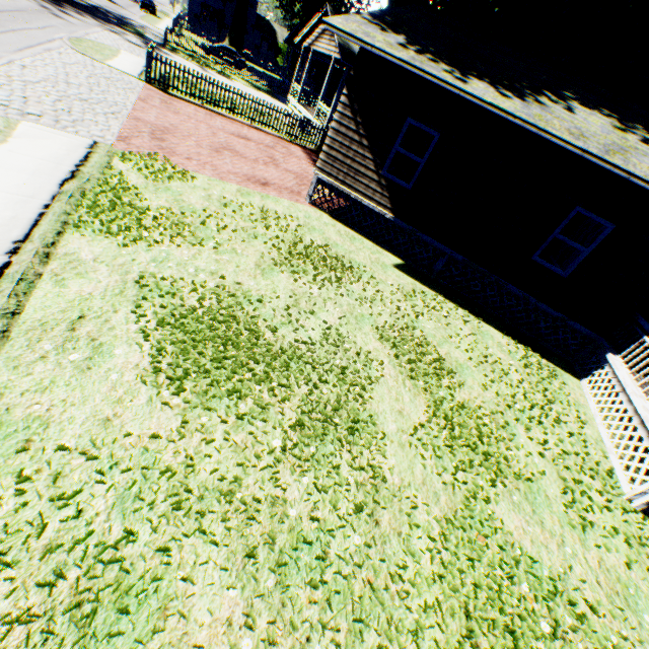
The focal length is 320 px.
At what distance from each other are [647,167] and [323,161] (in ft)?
26.5

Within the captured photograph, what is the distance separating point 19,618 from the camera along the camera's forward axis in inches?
86.7

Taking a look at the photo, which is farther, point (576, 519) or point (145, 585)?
point (576, 519)

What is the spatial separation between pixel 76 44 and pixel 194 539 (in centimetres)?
2201

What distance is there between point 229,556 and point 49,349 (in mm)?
3052

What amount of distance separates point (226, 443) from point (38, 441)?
5.66 ft

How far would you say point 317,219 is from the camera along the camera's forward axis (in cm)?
1056

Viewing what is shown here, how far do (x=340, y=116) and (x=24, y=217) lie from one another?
27.4 ft

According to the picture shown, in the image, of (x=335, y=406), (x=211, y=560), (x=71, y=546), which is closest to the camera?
(x=71, y=546)

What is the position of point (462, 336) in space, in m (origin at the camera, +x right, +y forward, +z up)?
(3.53, 8.27, -0.30)

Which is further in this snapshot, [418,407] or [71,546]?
[418,407]

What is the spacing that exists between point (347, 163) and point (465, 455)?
29.3 feet

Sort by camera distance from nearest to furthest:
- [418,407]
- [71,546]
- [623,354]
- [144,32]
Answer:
[71,546] < [418,407] < [623,354] < [144,32]

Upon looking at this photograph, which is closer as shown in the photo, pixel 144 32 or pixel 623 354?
pixel 623 354

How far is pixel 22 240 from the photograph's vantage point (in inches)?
185

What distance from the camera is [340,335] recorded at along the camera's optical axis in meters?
6.15

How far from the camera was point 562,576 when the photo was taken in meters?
4.18

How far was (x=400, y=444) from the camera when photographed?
4766mm

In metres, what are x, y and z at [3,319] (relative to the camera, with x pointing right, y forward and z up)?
(-3.68, 3.72, 0.05)

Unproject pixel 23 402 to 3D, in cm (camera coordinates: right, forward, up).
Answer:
(-300, 324, -77)

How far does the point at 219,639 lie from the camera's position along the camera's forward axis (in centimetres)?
254

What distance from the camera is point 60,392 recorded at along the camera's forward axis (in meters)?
3.44

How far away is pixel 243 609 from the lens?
272 cm
